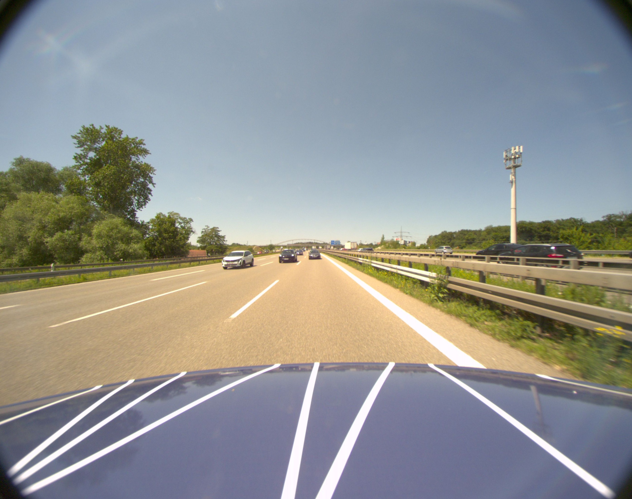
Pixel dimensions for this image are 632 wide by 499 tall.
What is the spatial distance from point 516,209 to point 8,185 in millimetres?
122514

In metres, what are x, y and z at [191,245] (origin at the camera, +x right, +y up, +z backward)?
(-34.59, 1.82, -60.86)

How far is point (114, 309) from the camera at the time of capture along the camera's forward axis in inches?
269

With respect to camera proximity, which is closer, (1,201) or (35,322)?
(35,322)

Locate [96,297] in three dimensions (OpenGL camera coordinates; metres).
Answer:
(-8.85, -1.82, -8.90)

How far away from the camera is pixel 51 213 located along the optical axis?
3502 centimetres

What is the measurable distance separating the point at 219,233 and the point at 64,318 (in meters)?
77.0

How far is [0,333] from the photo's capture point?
497 cm

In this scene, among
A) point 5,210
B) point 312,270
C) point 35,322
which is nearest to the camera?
point 35,322

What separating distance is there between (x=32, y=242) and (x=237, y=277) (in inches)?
1674

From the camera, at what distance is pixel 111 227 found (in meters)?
36.8

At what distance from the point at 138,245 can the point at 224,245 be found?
36.7 meters

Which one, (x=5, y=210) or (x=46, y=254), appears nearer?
(x=46, y=254)

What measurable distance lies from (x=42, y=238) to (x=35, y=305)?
4078 cm

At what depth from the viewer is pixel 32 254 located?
33.0 metres

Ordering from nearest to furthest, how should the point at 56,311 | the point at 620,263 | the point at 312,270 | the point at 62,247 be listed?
the point at 56,311 → the point at 620,263 → the point at 312,270 → the point at 62,247

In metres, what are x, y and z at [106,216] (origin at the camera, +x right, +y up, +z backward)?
(-37.67, 6.31, -39.69)

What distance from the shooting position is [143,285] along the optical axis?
464 inches

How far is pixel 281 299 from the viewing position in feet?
24.8

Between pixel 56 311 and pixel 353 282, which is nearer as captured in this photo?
pixel 56 311

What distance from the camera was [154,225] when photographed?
55241 mm

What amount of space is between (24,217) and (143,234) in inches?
678

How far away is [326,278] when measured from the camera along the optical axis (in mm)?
12172
